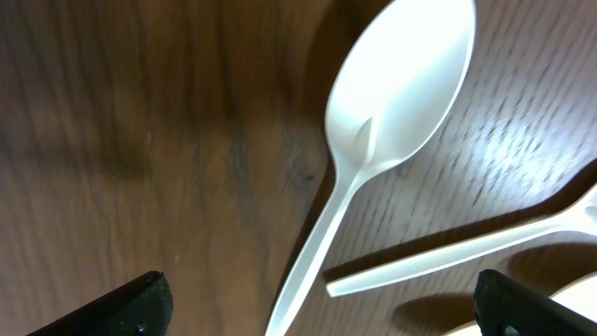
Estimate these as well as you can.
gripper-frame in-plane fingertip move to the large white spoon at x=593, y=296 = right: 0.128 m and down: 0.040 m
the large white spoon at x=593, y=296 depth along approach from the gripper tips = 0.042 m
